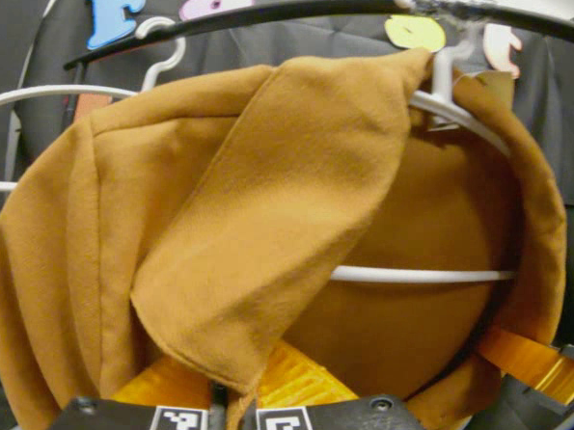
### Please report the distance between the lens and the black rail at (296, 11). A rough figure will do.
Approximately 15 centimeters.

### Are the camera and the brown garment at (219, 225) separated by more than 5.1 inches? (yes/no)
No.

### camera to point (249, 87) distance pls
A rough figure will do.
Point (249, 87) sits about 10 centimeters away.

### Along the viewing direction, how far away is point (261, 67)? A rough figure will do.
About 10 centimeters.

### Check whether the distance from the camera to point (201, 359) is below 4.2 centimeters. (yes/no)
No.

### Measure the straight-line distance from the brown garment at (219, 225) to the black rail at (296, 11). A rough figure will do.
roughly 16 centimeters

